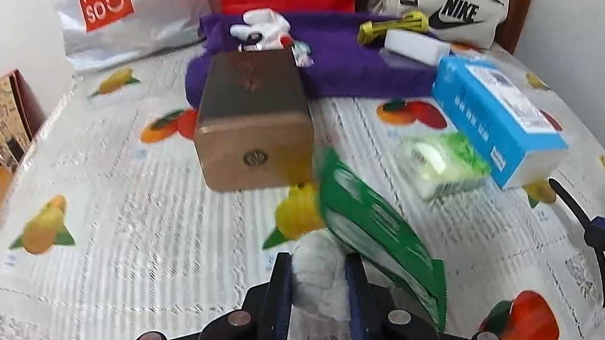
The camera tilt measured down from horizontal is 47°.
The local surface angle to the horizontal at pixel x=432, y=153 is 2°.
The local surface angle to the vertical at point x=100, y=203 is 90°.
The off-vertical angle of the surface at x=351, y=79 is 11°.
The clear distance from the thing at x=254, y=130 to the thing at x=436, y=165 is 7 cm.
